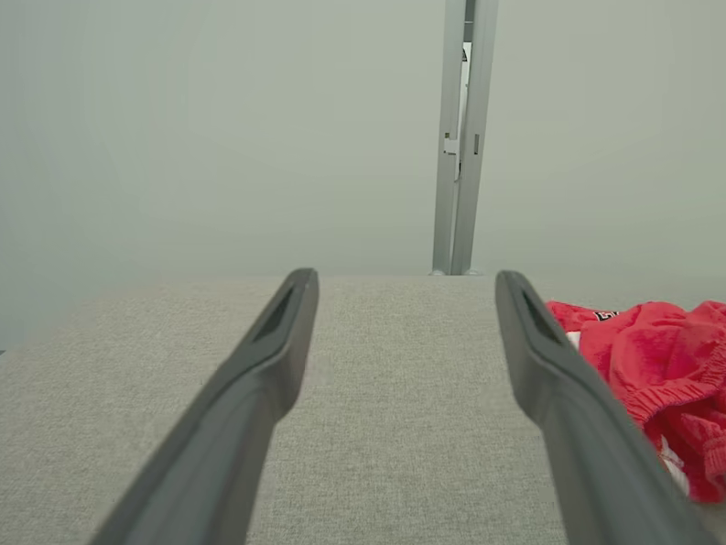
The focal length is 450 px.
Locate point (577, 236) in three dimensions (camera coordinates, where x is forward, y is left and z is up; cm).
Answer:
(84.6, -42.0, 7.1)

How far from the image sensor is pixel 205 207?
2.751 ft

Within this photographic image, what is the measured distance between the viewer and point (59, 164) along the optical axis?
0.81 m

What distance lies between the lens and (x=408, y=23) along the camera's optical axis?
27.67 inches

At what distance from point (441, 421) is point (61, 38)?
2.740 ft

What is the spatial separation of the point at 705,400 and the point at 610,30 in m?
0.69

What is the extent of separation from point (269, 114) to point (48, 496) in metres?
0.64

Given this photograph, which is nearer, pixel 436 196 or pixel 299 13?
pixel 299 13

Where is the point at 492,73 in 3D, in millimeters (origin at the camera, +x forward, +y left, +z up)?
(731, -218, 338)

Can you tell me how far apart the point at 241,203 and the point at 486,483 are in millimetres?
688

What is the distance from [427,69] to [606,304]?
487mm

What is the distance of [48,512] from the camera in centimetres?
26.7

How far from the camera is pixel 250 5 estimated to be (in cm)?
69.8

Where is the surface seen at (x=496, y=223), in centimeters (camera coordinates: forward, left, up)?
(83.9, -25.6, 9.4)

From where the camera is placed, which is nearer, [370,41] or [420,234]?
[370,41]

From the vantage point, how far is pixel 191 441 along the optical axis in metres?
0.07

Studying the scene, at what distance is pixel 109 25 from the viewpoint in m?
0.71

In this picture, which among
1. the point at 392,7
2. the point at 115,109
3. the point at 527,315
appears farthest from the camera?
the point at 115,109

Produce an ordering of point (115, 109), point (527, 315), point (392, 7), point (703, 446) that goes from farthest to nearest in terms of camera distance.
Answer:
point (115, 109) → point (392, 7) → point (703, 446) → point (527, 315)

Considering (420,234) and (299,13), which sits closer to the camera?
(299,13)

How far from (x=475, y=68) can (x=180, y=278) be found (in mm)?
673

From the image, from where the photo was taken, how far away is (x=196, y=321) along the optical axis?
45.5 centimetres

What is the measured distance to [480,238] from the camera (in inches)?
33.57
